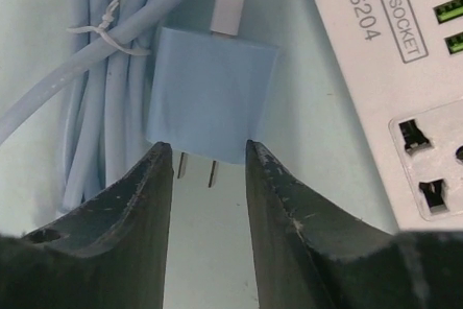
(1) Would the light-blue plug near column 214, row 71 remain out ahead of the end effector after it moves 2cm forward? (Y/N)
Solution: N
(2) What left-right shift would put the TCP in line with the light-blue plug near column 214, row 71?
Solution: That's 0.2cm to the right.
